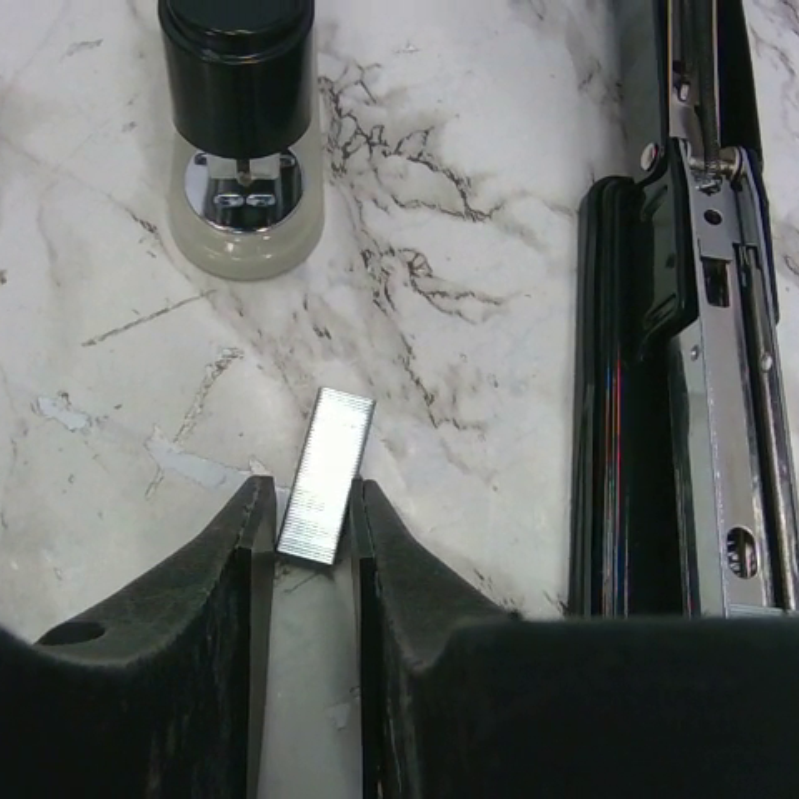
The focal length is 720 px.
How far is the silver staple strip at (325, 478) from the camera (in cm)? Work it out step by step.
True size ≈ 3.6 cm
Endpoints: (304, 558), (348, 395)
Apparent size = √((348 − 304)² + (558 − 395)²) = 169 px
Distance from the camera = focal length × true size / apparent size = 720 × 3.6 / 169 = 15.3 cm
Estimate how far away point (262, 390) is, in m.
0.163
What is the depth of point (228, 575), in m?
0.094
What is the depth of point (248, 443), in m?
0.158
